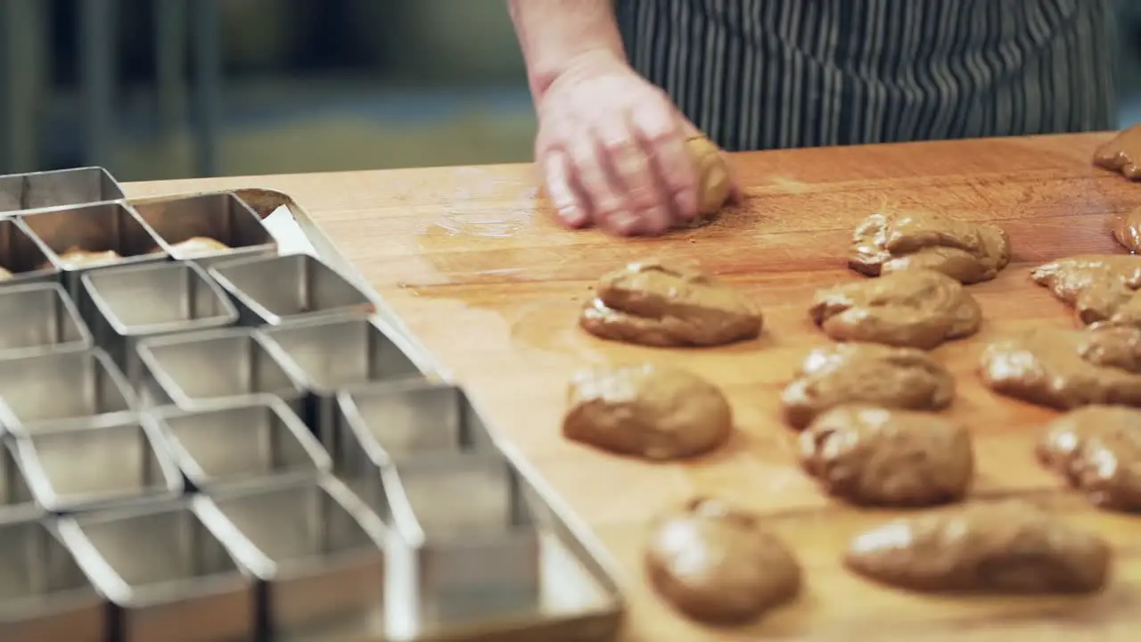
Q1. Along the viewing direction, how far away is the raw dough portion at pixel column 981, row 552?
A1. 1.29 m

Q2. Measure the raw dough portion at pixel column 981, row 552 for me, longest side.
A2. 0.14 m

